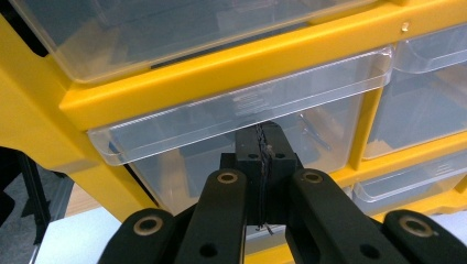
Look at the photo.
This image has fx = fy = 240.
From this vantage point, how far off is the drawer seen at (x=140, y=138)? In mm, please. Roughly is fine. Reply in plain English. 86 mm, roughly.
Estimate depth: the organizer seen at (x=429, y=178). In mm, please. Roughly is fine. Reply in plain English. Somewhere near 157 mm.
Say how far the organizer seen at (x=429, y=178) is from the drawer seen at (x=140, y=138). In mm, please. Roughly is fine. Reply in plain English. approx 181 mm
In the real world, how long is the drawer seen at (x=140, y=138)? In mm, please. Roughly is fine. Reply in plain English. Approximately 114 mm.
